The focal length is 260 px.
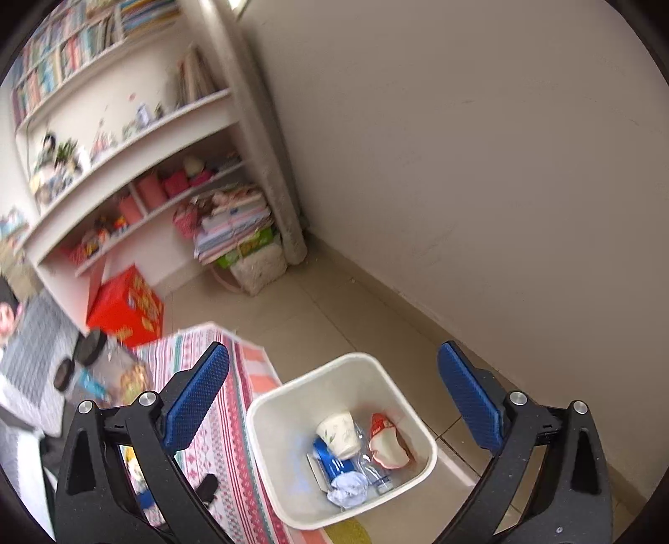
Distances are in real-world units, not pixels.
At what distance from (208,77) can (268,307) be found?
3.127 feet

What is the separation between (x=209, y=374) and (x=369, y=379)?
34.6 cm

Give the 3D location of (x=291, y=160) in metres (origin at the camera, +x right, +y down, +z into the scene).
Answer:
(-0.161, -0.417, 0.885)

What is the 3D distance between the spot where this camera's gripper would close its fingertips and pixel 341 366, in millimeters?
277

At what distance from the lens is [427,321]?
0.619 meters

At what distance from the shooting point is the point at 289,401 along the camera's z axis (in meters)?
0.377

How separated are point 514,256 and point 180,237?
134.8cm

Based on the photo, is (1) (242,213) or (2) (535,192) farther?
(1) (242,213)

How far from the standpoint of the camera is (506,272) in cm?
34.4

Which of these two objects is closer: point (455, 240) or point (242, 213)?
point (455, 240)

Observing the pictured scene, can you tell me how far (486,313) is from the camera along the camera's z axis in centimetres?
42.2

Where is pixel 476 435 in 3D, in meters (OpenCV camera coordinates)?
(0.047, 0.054, 0.064)

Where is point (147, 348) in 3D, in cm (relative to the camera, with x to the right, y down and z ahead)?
(-47.2, 18.9, 50.1)

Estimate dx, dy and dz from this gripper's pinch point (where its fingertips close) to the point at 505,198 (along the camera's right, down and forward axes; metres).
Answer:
(0.234, -0.140, 0.158)

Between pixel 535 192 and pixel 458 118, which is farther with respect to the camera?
pixel 458 118

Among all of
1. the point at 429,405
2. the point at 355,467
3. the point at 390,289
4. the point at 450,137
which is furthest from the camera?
the point at 390,289

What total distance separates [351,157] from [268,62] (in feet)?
1.608

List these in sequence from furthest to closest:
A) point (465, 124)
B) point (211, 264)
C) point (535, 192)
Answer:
point (211, 264) → point (465, 124) → point (535, 192)

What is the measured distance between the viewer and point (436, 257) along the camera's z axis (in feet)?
1.603

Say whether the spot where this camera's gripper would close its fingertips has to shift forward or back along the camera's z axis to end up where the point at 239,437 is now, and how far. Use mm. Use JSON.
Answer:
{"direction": "forward", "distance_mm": 183}

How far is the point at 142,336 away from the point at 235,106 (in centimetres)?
97.2

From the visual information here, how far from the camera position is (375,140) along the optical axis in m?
0.467

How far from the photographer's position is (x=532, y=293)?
0.308 meters

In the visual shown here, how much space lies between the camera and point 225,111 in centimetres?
66.5

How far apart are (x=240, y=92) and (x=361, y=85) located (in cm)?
46.2

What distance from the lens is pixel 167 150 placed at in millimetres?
622

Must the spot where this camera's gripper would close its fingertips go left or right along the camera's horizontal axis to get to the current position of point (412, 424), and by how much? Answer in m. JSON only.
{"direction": "right", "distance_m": 0.100}
